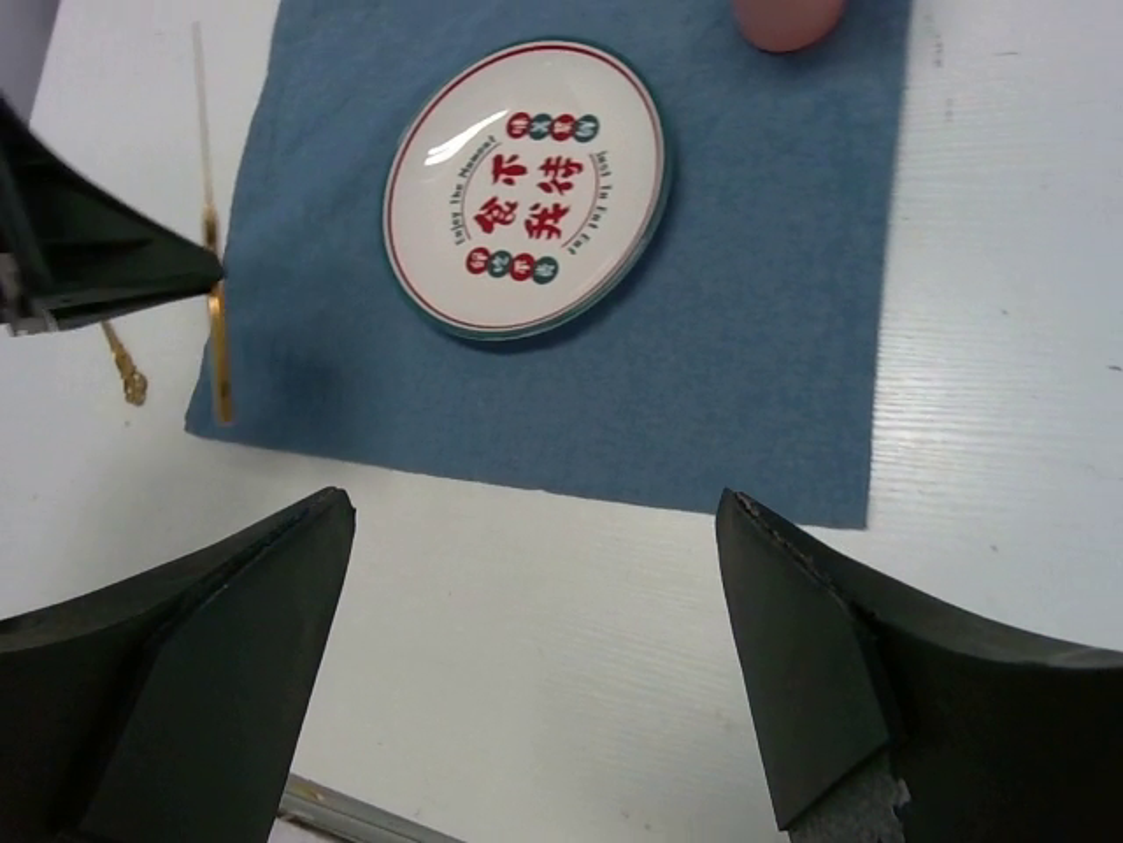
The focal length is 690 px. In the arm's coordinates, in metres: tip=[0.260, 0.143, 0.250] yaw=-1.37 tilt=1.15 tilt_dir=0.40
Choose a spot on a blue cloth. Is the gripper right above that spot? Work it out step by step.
Blue cloth: at (720, 373)
Spot straight below the gripper: (726, 557)
Gap right in the picture: about 0.002 m
Gap up in the picture: about 0.100 m
Picture right, in the arm's axes = (cos(yaw), sin(yaw)) = (cos(-1.37), sin(-1.37)) = (0.199, -0.980)
Picture up, in the arm's axes = (-sin(yaw), cos(yaw)) = (0.980, 0.199)
Move = gap right * picture right + gap up * picture up = 0.002 * (0.199, -0.980) + 0.100 * (0.980, 0.199) = (0.098, 0.018) m
Goal = tip + move = (0.260, 0.143) + (0.098, 0.018) = (0.358, 0.161) m
Length of the move = sqrt(0.098^2 + 0.018^2) = 0.100 m
Lined up (within 0.02 m)? 0.100 >= 0.02, so no
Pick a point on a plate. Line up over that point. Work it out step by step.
Plate: at (529, 183)
Spot straight below the gripper: (726, 557)
Gap right in the picture: about -0.114 m
Gap up in the picture: about 0.238 m
Picture right, in the arm's axes = (cos(yaw), sin(yaw)) = (cos(-1.37), sin(-1.37)) = (0.199, -0.980)
Picture up, in the arm's axes = (-sin(yaw), cos(yaw)) = (0.980, 0.199)
Move = gap right * picture right + gap up * picture up = -0.114 * (0.199, -0.980) + 0.238 * (0.980, 0.199) = (0.211, 0.159) m
Goal = tip + move = (0.260, 0.143) + (0.211, 0.159) = (0.471, 0.302) m
Length of the move = sqrt(0.211^2 + 0.159^2) = 0.264 m
Already lined up (within 0.02 m)? 0.264 >= 0.02, so no
